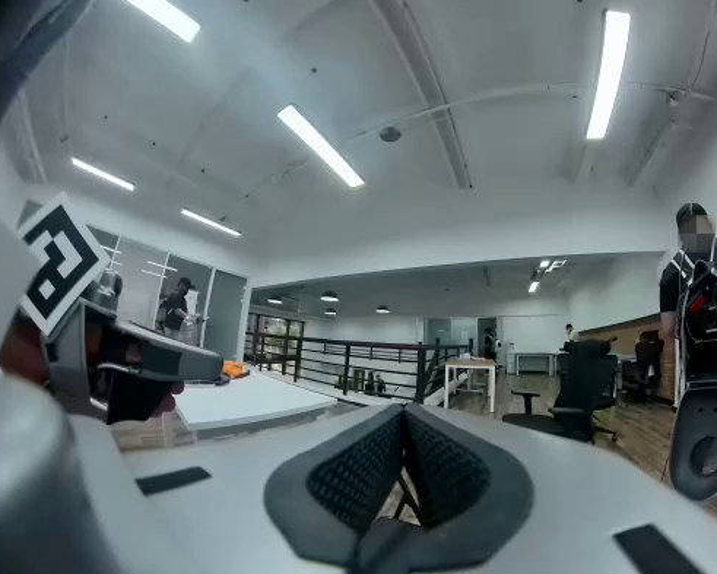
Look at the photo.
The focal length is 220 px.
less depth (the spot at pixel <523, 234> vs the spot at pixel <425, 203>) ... the spot at pixel <523, 234>
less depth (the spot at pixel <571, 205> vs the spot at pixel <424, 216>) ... the spot at pixel <571, 205>
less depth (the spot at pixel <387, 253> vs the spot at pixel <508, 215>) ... the spot at pixel <508, 215>
